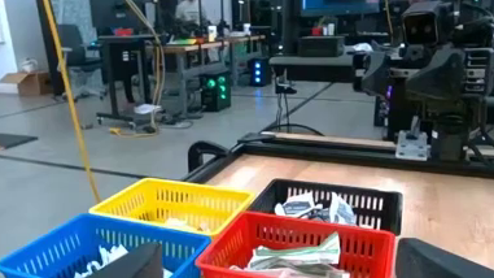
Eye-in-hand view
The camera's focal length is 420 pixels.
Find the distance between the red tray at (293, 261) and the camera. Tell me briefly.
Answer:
363 mm, roughly.
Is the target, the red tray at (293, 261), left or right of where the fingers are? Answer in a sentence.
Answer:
Pretty sure it's right.
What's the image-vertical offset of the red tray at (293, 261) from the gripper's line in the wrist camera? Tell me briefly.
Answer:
134 mm down relative to the gripper axis.
